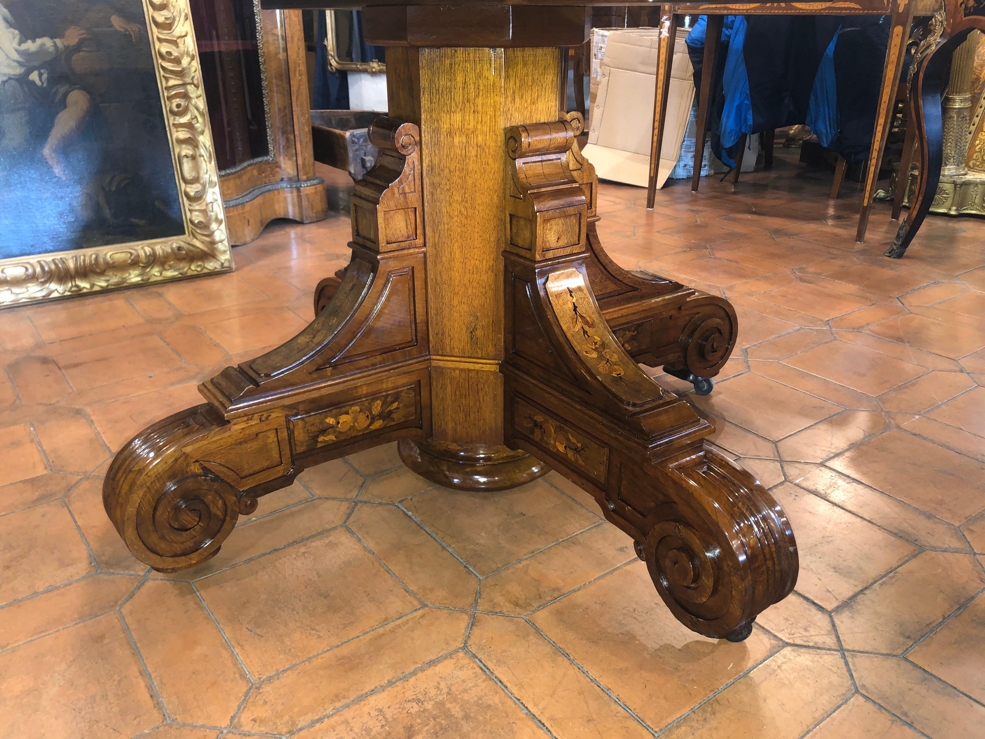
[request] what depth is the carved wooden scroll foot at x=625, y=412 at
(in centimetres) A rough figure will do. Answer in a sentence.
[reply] Relative to the camera, the carved wooden scroll foot at x=625, y=412 sits at a depth of 140 cm.
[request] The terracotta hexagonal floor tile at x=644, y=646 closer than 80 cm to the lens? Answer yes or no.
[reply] no
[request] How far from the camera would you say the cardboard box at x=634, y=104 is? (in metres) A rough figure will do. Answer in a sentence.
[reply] Along the camera's viewing axis, the cardboard box at x=634, y=104 is 3.83 m out.
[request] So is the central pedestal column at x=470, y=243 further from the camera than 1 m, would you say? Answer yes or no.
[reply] yes
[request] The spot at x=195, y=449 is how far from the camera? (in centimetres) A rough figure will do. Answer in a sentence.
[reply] The camera sees the spot at x=195, y=449 at a depth of 145 cm.
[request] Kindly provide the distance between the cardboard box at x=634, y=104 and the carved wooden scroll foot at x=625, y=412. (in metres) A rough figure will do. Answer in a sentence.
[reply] A straight line from the cardboard box at x=634, y=104 to the carved wooden scroll foot at x=625, y=412 would be 2.60 m long.
